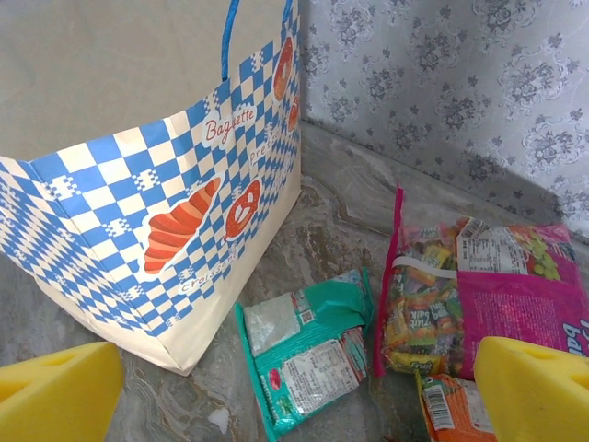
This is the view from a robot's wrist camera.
offset from gripper axis to the paper bag at (139, 203) (centimeters; count left and up as positive) ... (8, 0)
the teal packet at (308, 354) lateral side vs the fingertips ... right
forward gap from the gripper tips along the gripper's axis to the teal packet at (308, 354) (centimeters) ... 17
TCP to the paper bag at (139, 203) along tool axis (centimeters) ... 11
